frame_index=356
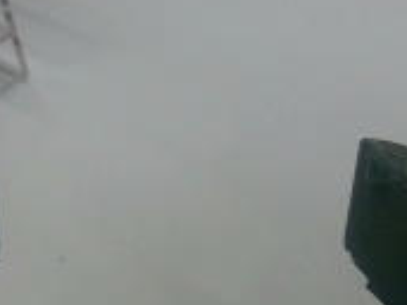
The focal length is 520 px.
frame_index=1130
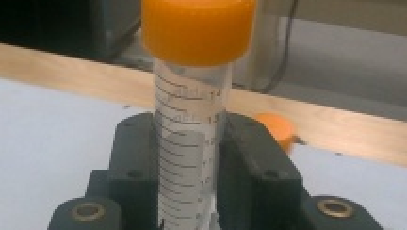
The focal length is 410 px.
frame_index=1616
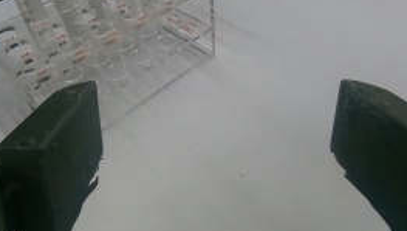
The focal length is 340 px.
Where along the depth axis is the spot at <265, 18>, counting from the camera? around 334 millimetres
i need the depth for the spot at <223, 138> around 238 millimetres
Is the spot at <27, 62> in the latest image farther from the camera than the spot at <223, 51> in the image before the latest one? yes
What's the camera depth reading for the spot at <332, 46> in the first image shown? around 295 millimetres
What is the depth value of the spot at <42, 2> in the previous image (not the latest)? around 1385 millimetres
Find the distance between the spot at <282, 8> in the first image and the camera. around 322 millimetres
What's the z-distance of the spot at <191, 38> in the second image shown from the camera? around 67 millimetres
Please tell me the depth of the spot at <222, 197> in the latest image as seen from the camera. around 209 millimetres
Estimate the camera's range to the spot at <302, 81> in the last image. around 272 millimetres
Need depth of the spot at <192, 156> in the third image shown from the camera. around 231 millimetres
